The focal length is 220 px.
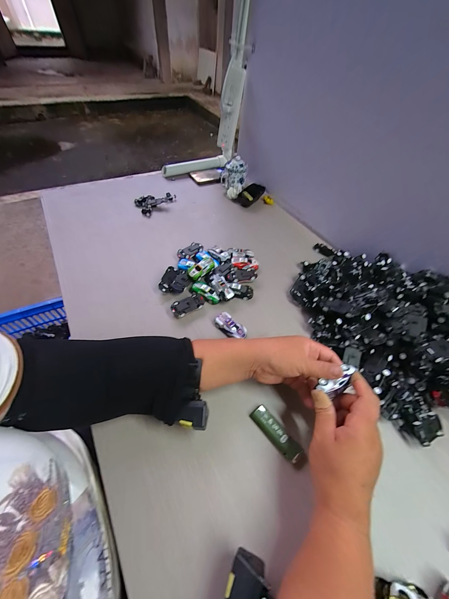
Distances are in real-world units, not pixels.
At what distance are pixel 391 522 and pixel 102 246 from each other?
0.690 m

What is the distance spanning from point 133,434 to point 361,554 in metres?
0.269

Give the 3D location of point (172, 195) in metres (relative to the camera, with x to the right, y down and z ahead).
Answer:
(-0.154, -0.304, 0.654)

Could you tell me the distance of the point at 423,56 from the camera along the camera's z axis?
73.7cm

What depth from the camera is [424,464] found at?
31.5cm

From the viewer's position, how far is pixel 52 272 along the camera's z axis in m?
1.401

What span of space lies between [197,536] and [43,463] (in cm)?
19.2

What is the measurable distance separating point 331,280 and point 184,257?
321mm

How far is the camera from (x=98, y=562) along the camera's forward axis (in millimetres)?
217

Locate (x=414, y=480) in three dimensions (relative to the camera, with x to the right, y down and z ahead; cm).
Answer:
(26.2, 24.9, 30.6)

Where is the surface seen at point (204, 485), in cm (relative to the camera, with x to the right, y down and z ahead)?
(-2.6, 23.7, 28.0)

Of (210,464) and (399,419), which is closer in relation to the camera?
(210,464)

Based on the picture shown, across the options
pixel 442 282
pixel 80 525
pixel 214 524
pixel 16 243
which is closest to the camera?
pixel 80 525

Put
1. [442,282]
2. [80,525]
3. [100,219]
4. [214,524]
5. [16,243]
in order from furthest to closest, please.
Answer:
[16,243] → [100,219] → [442,282] → [214,524] → [80,525]

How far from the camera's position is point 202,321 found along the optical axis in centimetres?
41.9

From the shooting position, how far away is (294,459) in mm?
291

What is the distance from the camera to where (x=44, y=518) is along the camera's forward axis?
0.163m

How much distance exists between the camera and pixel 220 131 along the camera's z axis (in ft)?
2.351

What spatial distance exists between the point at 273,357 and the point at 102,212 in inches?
22.98

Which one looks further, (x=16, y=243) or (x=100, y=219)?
(x=16, y=243)

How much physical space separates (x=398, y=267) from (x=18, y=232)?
7.294ft

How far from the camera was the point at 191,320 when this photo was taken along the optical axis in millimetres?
425

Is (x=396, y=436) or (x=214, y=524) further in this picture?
(x=396, y=436)
